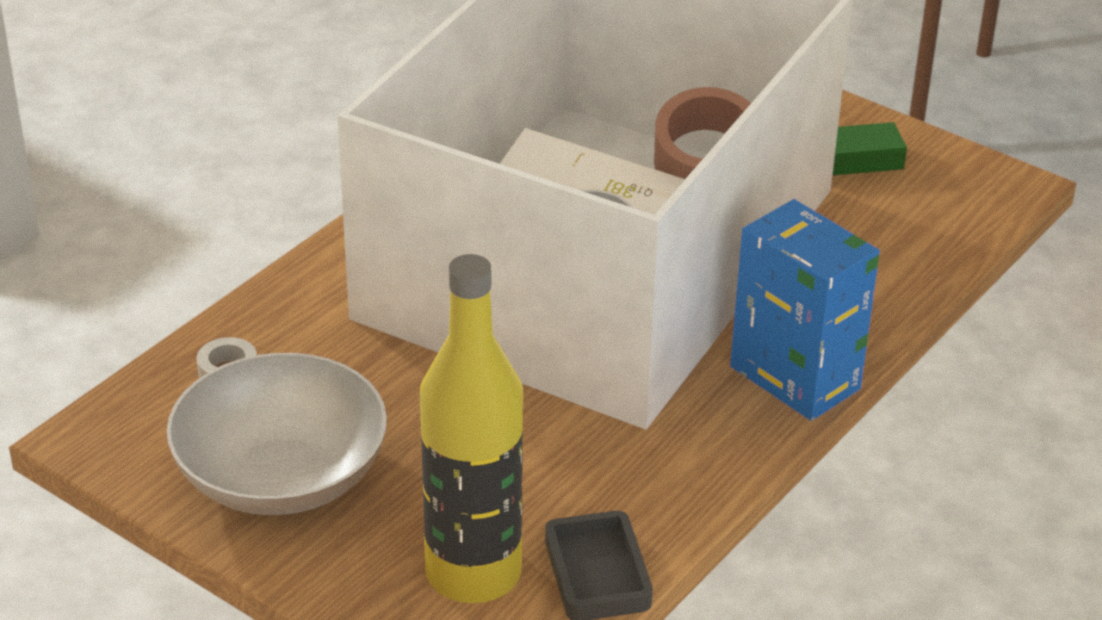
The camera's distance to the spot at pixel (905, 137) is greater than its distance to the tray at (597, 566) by 1.6 feet.
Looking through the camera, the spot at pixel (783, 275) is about 5.9 feet away.
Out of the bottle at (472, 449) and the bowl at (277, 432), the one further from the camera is the bowl.
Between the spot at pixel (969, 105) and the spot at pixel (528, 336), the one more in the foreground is the spot at pixel (528, 336).
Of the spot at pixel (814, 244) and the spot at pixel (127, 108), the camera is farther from the spot at pixel (127, 108).
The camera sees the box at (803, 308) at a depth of 5.9 feet.
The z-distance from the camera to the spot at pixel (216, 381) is 6.0 feet.
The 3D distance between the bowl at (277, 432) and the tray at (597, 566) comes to 1.0 feet.
